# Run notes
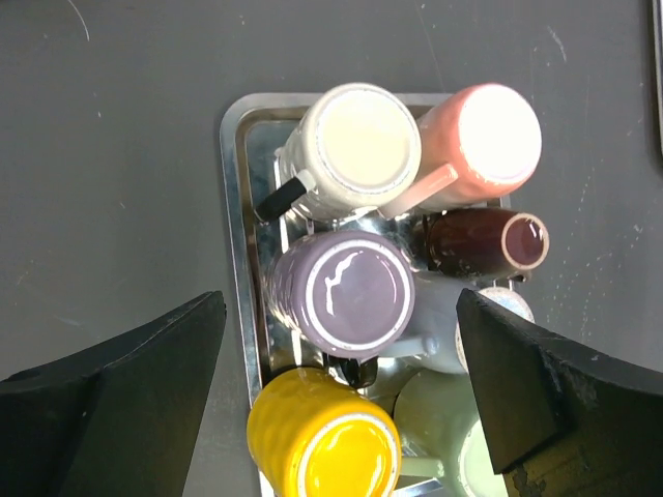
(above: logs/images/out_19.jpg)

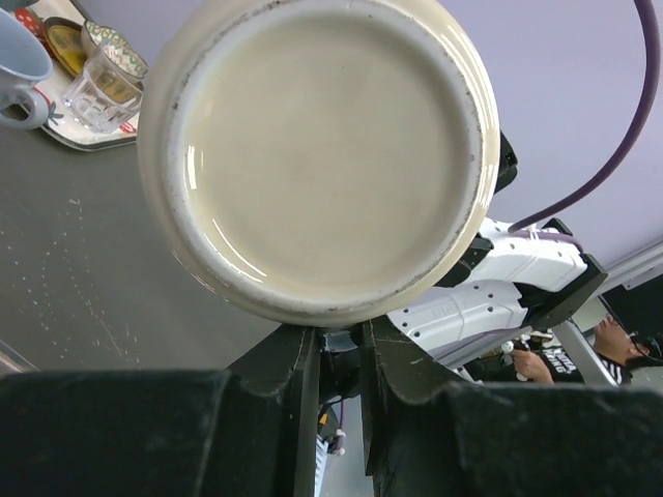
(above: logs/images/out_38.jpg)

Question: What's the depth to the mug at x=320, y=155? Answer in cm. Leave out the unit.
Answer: 11

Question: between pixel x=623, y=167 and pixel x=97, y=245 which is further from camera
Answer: pixel x=623, y=167

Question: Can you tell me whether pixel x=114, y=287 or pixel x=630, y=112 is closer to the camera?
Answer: pixel x=114, y=287

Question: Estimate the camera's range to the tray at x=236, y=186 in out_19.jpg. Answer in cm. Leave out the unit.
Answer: 32

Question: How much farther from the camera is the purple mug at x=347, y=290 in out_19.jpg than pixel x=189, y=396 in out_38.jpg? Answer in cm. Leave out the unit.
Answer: 22

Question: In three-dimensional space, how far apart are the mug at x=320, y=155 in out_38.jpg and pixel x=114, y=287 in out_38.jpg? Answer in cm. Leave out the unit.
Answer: 38

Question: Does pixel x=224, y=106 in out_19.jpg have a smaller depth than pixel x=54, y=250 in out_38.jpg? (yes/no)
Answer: Yes

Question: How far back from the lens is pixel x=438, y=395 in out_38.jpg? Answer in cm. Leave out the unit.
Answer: 4

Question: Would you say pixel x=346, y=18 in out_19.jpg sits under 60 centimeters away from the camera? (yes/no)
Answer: Yes

